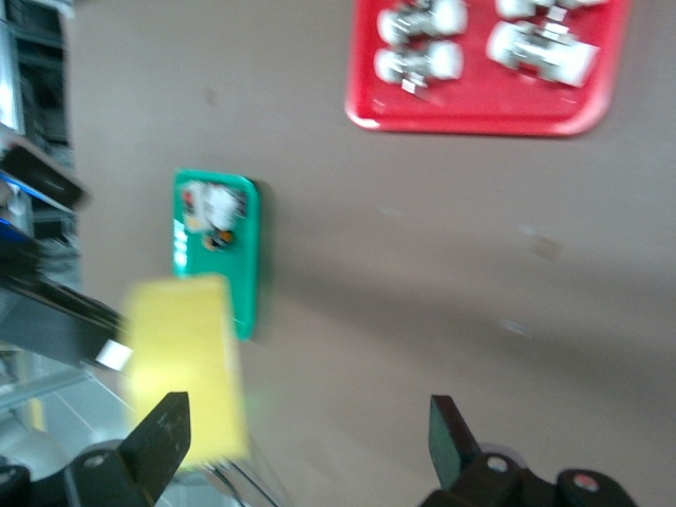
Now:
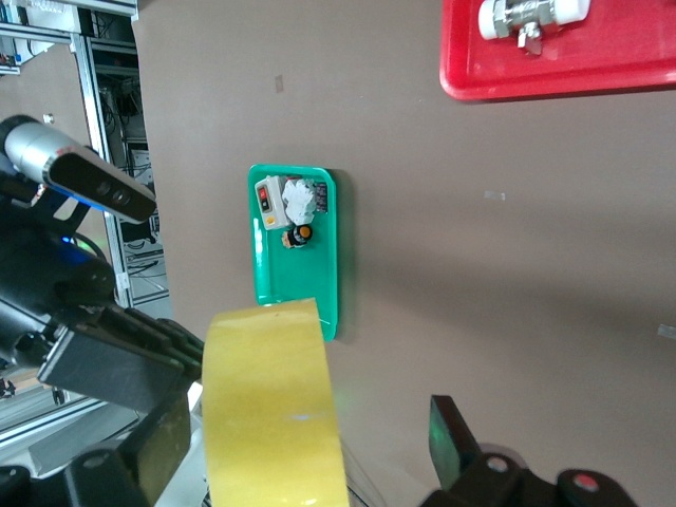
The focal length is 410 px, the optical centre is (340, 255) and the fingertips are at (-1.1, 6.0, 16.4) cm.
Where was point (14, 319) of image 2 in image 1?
out of view
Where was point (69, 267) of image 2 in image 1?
[6, 243]
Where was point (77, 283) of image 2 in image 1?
[12, 257]
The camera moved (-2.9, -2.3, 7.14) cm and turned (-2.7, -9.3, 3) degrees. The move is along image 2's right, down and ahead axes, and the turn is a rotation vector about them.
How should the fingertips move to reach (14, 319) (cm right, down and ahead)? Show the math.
Match in image 1: out of view, so can't triangulate
Depth ≈ 22.5 cm
Right of the camera ≈ -18.1 cm
Down from the camera ≈ 3.6 cm
Offset = (right, down, depth) - fingertips = (-18.1, 3.6, 22.5) - (-1.1, 6.0, 16.4) = (-17.0, -2.4, 6.1) cm
Between the fingers? no
